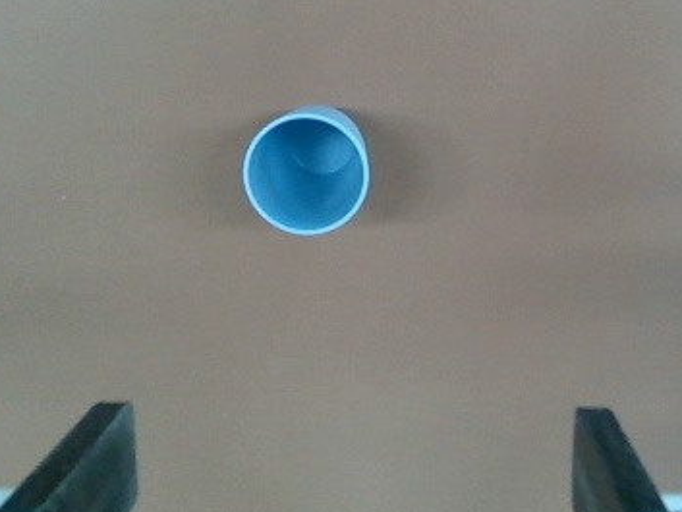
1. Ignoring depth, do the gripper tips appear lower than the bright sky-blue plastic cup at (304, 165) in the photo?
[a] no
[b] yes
[b]
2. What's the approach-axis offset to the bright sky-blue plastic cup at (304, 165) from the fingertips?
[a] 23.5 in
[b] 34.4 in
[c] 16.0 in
[c]
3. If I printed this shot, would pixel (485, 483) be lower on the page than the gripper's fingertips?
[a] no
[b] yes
[b]
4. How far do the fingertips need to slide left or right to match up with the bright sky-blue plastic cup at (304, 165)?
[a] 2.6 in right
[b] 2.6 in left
[b]
